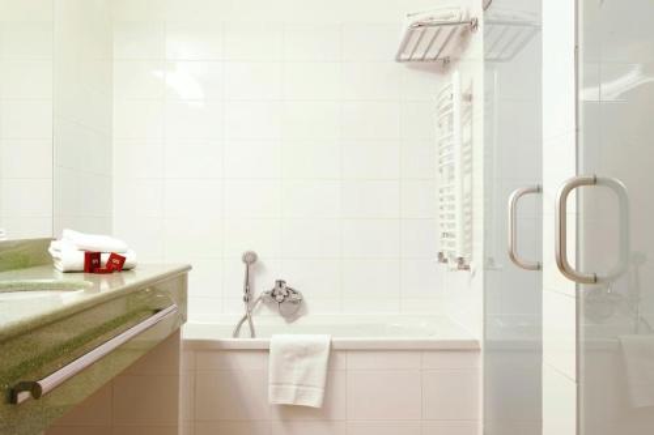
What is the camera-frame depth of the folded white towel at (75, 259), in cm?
167.8
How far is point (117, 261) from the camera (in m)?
1.731
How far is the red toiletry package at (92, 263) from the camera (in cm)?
168.1
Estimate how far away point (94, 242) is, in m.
1.729
